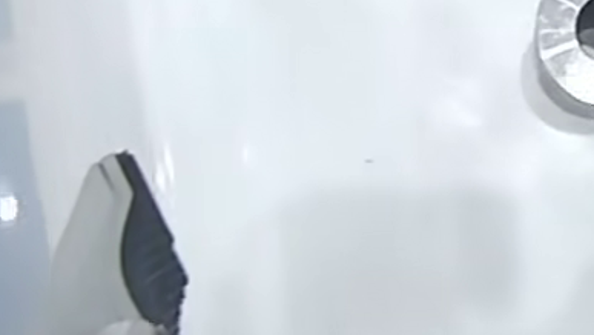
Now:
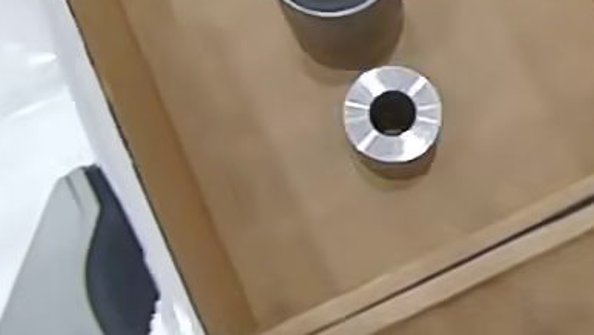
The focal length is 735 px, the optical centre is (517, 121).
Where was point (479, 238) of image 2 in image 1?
out of view
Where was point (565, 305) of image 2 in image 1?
out of view
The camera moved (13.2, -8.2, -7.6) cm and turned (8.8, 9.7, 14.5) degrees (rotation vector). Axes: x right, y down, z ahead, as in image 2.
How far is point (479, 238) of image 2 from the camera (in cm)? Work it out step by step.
Match in image 1: out of view, so can't triangulate
Estimated depth ≈ 26.0 cm
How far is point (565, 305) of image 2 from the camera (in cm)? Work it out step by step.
Match in image 1: out of view, so can't triangulate
Estimated depth ≈ 32.2 cm
